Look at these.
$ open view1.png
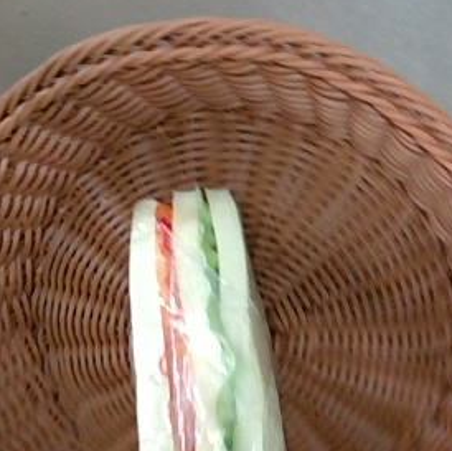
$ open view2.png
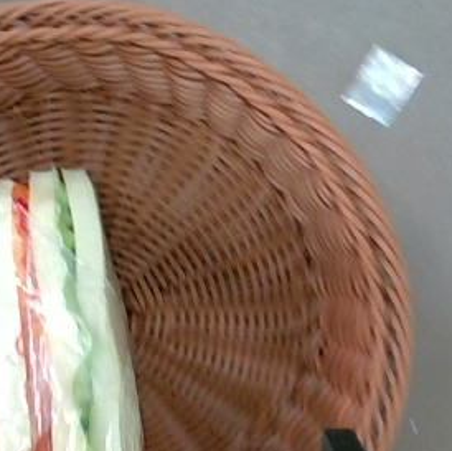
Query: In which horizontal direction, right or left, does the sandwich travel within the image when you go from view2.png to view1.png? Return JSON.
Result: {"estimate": "right"}
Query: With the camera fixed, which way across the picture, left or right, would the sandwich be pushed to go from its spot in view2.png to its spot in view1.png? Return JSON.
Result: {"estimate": "right"}
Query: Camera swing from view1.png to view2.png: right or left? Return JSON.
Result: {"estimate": "right"}
